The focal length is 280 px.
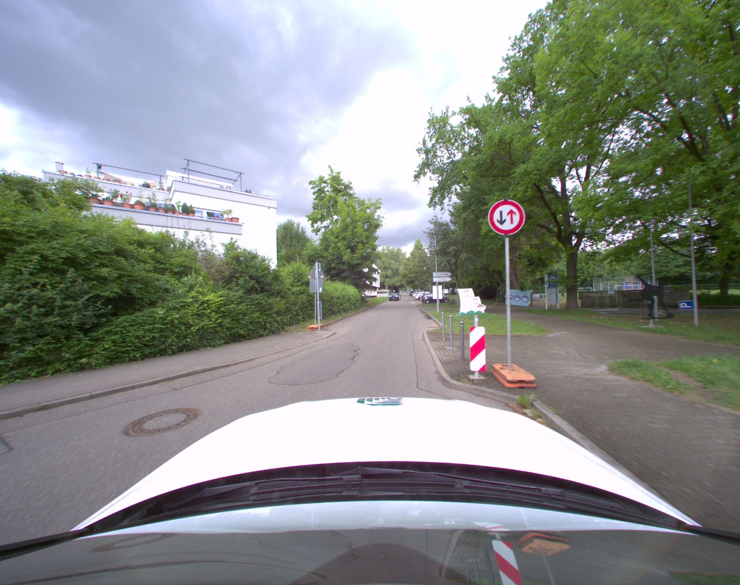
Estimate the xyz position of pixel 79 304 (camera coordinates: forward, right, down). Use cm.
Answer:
(577, -587, 23)

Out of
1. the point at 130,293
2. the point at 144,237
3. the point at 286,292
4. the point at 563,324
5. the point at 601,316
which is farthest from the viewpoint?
the point at 601,316

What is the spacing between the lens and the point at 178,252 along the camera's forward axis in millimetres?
9319

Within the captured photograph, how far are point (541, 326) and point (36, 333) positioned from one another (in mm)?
15853

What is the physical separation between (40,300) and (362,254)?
75.0 ft

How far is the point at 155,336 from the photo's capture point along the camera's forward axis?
692 centimetres

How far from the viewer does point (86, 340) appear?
5.85 meters

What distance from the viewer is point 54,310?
5.56m

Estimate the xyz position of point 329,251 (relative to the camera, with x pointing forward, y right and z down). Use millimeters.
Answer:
(28664, -4187, -4143)

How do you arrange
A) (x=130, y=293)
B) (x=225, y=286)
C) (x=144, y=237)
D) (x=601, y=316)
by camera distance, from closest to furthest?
(x=130, y=293) → (x=144, y=237) → (x=225, y=286) → (x=601, y=316)

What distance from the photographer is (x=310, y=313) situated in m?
14.3

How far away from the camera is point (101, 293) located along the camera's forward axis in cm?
617

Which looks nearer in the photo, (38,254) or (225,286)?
(38,254)

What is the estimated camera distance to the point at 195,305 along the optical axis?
7.94m

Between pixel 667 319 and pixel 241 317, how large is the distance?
20267mm

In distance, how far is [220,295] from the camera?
344 inches

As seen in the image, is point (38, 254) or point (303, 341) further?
point (303, 341)

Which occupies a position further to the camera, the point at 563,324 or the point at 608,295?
the point at 608,295

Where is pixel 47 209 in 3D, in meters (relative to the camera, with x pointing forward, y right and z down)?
(6.13, -6.91, -1.77)

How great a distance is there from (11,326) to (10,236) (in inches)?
80.4

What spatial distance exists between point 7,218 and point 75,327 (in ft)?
7.28

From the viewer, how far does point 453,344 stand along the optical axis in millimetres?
8297

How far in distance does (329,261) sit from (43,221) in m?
23.6
